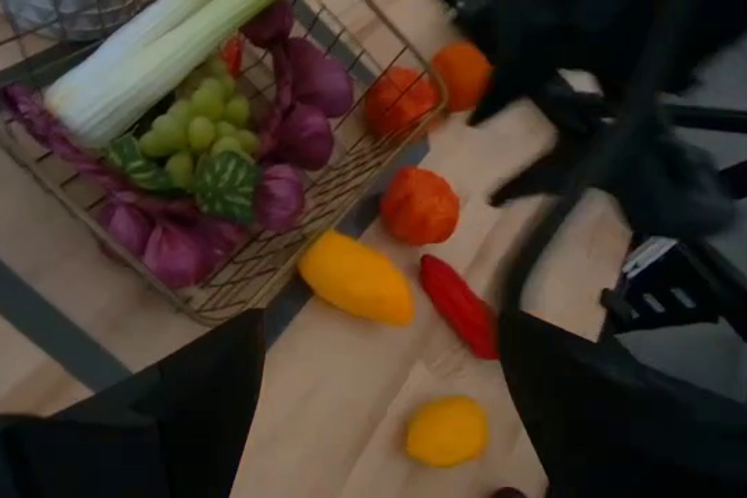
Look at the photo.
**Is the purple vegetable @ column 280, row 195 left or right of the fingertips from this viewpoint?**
left

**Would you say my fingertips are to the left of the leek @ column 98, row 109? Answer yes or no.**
no

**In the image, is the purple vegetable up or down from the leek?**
down

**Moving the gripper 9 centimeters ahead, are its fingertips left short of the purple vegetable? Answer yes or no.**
yes

